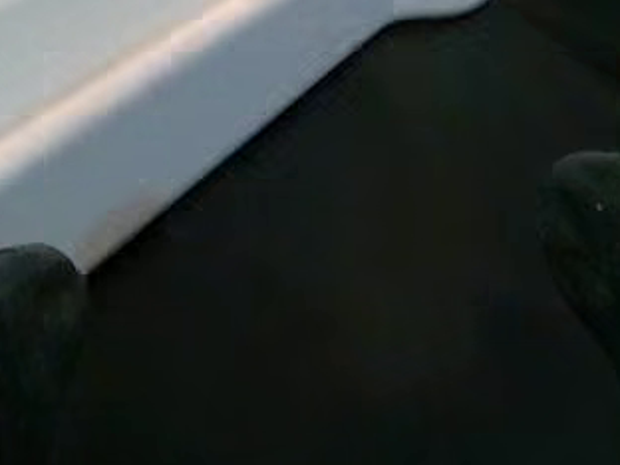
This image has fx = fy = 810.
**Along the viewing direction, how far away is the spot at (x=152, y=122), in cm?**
It's roughly 15.5 cm from the lens.

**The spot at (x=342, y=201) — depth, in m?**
That's 0.185 m.

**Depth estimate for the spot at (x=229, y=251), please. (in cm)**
The camera is 16.8 cm from the spot at (x=229, y=251).

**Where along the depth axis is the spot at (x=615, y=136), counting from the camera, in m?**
Estimated at 0.215 m.

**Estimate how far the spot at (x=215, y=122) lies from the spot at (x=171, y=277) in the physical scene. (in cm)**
roughly 3.7 cm

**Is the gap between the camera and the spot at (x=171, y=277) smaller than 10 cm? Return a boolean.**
false

